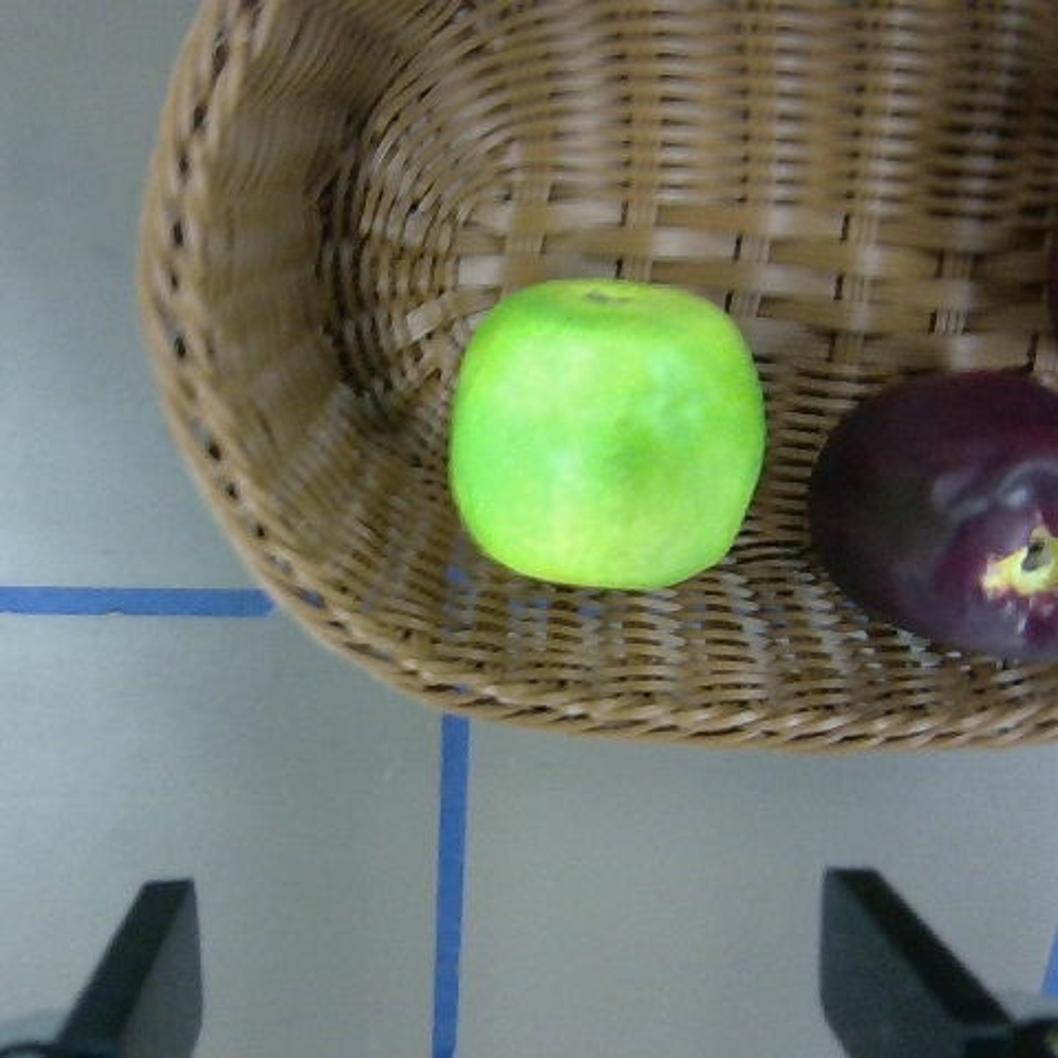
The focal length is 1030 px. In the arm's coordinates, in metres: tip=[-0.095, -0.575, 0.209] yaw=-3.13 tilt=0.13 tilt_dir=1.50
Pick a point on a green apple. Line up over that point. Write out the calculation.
Green apple: pixel (607, 452)
Spot straight below the gripper: (475, 620)
Gap right in the image ≈ 0.031 m
Gap up in the image ≈ 0.053 m
Image right, in the arm's axes = (cos(yaw), sin(yaw)) = (cos(-3.13), sin(-3.13)) = (-1.000, -0.012)
Image up, in the arm's axes = (-sin(yaw), cos(yaw)) = (0.012, -1.000)
Move = gap right × image right + gap up × image up = 0.031 × (-1.000, -0.012) + 0.053 × (0.012, -1.000) = (-0.030, -0.053) m
New position = tip + move = (-0.095, -0.575) + (-0.030, -0.053) = (-0.125, -0.628) m
Length of the move = √((-0.030)² + (-0.053)²) = 0.061 m
Lined up before the move (within 0.02 m)? 0.061 ≥ 0.02, so no
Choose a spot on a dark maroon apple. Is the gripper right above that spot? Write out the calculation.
Dark maroon apple: pixel (968, 505)
Spot straight below the gripper: (475, 620)
Gap right in the image ≈ 0.124 m
Gap up in the image ≈ 0.036 m
Image right, in the arm's axes = (cos(yaw), sin(yaw)) = (cos(-3.13), sin(-3.13)) = (-1.000, -0.012)
Image up, in the arm's axes = (-sin(yaw), cos(yaw)) = (0.012, -1.000)
Move = gap right × image right + gap up × image up = 0.124 × (-1.000, -0.012) + 0.036 × (0.012, -1.000) = (-0.124, -0.037) m
New position = tip + move = (-0.095, -0.575) + (-0.124, -0.037) = (-0.219, -0.612) m
Length of the move = √((-0.124)² + (-0.037)²) = 0.129 m
Lined up (within 0.02 m)? 0.129 ≥ 0.02, so no
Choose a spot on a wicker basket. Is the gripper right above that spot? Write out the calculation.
Wicker basket: pixel (847, 170)
Spot straight below the gripper: (475, 620)
Gap right in the image ≈ 0.109 m
Gap up in the image ≈ 0.122 m
Image right, in the arm's axes = (cos(yaw), sin(yaw)) = (cos(-3.13), sin(-3.13)) = (-1.000, -0.012)
Image up, in the arm's axes = (-sin(yaw), cos(yaw)) = (0.012, -1.000)
Move = gap right × image right + gap up × image up = 0.109 × (-1.000, -0.012) + 0.122 × (0.012, -1.000) = (-0.108, -0.123) m
New position = tip + move = (-0.095, -0.575) + (-0.108, -0.123) = (-0.203, -0.698) m
Length of the move = √((-0.108)² + (-0.123)²) = 0.164 m
Lined up (within 0.02 m)? 0.164 ≥ 0.02, so no
